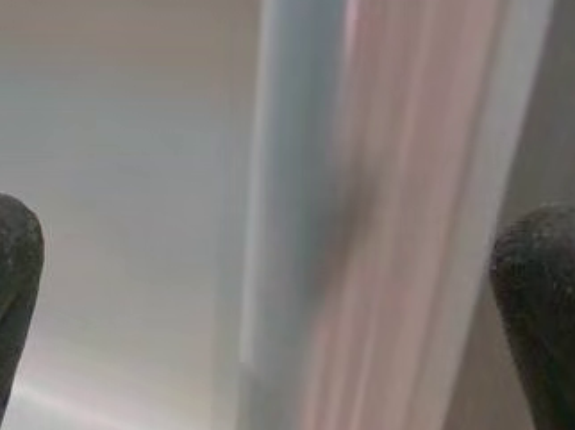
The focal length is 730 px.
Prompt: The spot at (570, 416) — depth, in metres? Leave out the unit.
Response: 0.086

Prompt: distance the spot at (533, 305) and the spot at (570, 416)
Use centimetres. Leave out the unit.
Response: 1.4

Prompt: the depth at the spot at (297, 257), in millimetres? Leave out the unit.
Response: 128

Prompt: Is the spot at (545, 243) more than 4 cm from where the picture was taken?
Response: Yep.

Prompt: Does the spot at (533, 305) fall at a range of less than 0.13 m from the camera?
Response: Yep.

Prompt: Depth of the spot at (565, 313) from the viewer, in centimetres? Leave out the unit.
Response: 8.7

